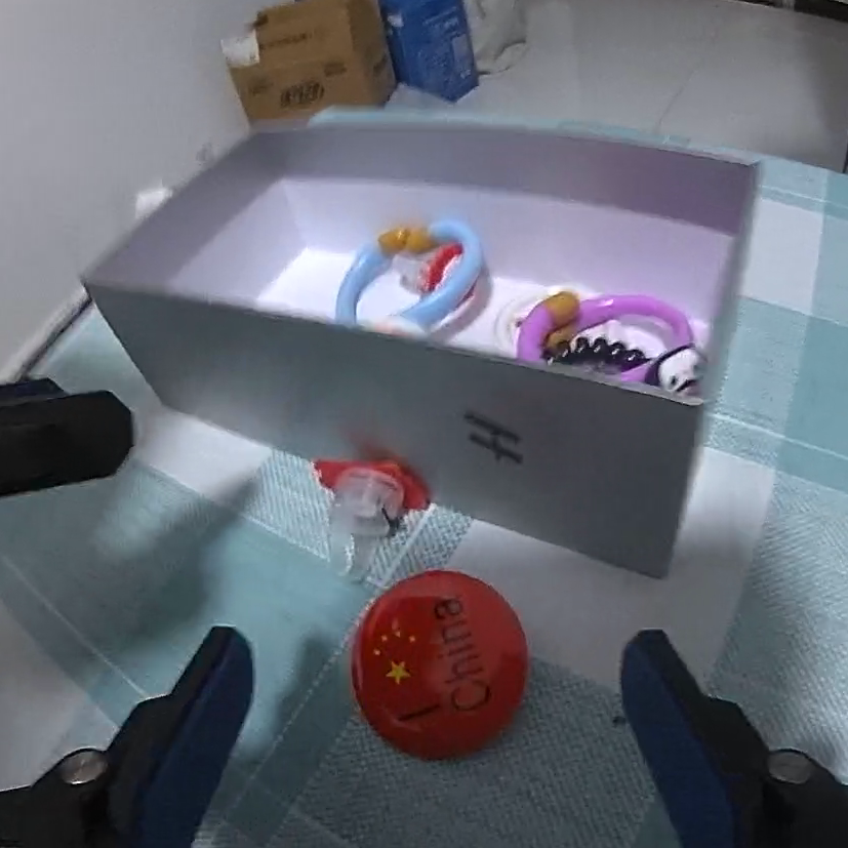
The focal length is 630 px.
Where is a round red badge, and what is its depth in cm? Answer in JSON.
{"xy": [438, 653], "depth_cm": 13.3}
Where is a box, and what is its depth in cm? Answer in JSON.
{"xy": [233, 366], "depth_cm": 16.2}
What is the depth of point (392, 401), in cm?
13.9
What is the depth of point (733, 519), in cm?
15.1
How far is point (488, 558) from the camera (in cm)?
15.9
